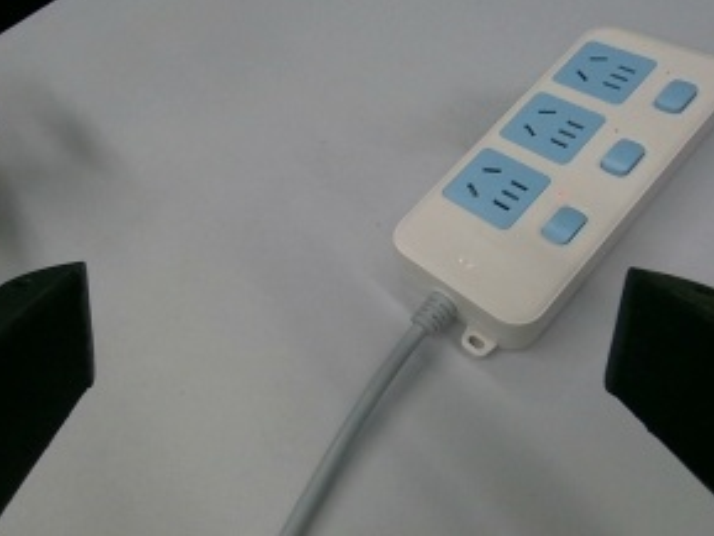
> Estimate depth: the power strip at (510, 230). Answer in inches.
8.7 in.
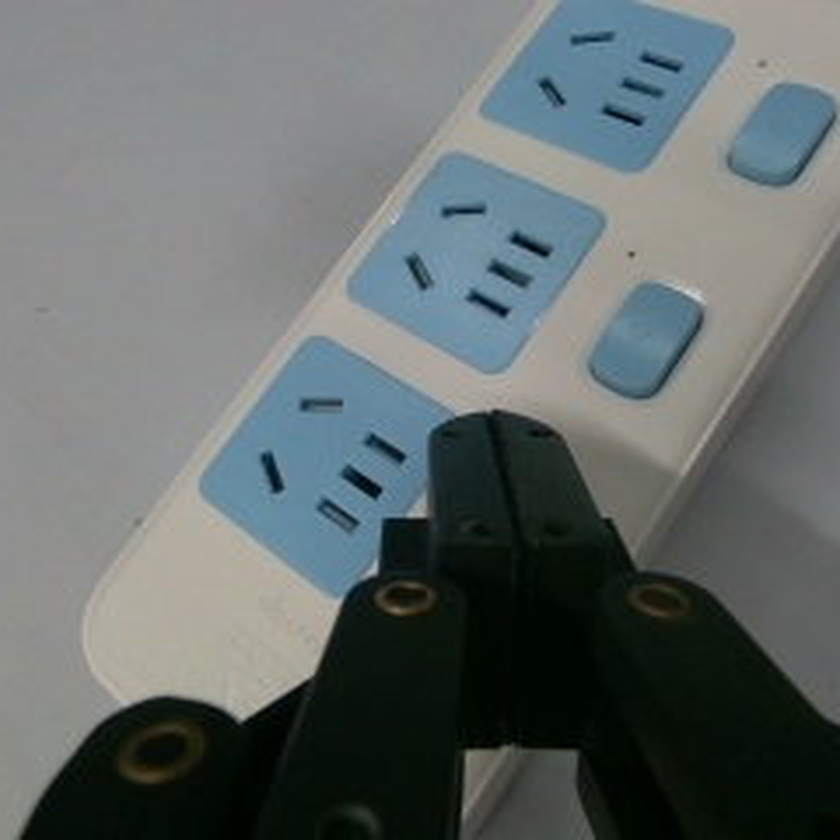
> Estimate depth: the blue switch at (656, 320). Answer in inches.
4.5 in.
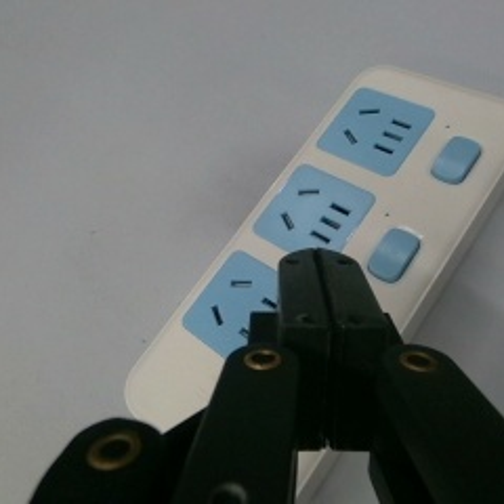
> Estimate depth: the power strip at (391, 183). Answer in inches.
6.4 in.
